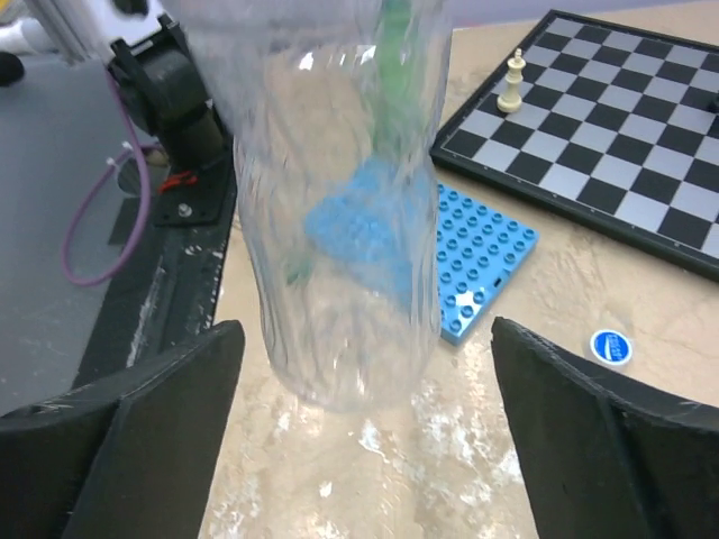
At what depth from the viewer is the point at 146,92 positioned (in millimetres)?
385

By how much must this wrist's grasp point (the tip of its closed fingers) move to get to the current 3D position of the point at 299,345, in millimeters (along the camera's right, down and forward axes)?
(-19, 2, -19)

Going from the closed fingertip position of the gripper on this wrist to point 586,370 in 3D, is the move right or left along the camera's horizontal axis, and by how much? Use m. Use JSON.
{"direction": "right", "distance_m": 0.050}

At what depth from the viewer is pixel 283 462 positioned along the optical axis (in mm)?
324

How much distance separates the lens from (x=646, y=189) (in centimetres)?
39.7

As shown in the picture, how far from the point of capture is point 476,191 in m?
0.44

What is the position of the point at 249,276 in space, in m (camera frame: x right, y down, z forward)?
(-0.112, 0.000, 0.418)

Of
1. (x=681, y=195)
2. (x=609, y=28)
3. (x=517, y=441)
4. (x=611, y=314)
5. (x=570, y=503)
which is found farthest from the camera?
(x=609, y=28)

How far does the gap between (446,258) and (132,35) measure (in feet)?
1.11

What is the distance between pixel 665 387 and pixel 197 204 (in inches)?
17.85

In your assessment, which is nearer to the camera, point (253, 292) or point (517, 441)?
point (517, 441)

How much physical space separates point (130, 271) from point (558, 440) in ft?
1.42

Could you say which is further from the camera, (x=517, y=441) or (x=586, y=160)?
(x=586, y=160)

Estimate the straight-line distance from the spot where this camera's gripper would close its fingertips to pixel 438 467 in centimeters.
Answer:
20.6

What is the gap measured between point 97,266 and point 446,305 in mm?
345

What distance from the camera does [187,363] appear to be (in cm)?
10.7

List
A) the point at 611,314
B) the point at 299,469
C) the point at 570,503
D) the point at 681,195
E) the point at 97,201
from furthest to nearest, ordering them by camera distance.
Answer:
the point at 97,201 > the point at 681,195 > the point at 611,314 > the point at 299,469 > the point at 570,503

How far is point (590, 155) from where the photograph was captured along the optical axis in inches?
16.80

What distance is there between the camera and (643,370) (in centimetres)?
33.1

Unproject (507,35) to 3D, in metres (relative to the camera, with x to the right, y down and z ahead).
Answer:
(0.187, -0.324, 0.589)

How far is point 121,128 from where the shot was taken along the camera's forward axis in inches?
22.00

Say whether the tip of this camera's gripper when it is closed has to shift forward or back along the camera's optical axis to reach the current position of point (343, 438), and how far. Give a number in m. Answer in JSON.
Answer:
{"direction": "forward", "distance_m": 0.179}

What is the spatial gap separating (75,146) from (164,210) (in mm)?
196

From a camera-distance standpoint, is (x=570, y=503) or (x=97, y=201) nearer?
(x=570, y=503)

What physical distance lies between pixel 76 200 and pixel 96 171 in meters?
0.05

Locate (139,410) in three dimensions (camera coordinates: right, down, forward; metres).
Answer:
(-0.044, 0.026, 0.085)

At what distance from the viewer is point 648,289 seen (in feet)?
1.20
